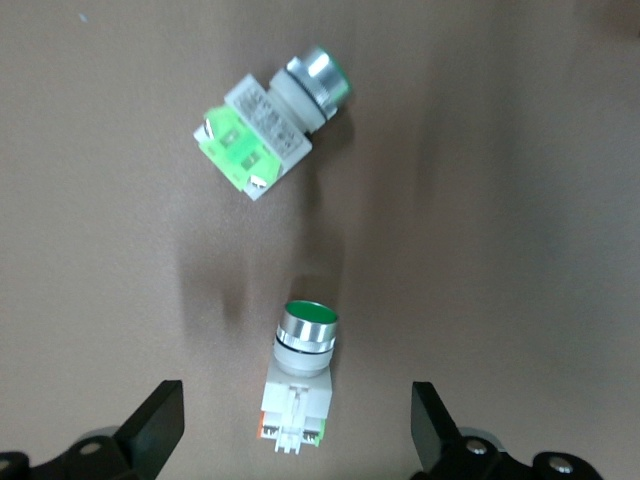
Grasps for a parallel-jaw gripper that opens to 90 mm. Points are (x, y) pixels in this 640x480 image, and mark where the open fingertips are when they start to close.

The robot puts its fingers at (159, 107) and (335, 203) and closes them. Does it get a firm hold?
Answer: Yes

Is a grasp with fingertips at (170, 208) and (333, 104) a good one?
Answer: No

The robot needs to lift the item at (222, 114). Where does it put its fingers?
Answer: [[231, 66], [325, 170]]

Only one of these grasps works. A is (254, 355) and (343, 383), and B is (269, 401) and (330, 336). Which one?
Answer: A

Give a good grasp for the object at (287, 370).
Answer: [[246, 364], [349, 375]]

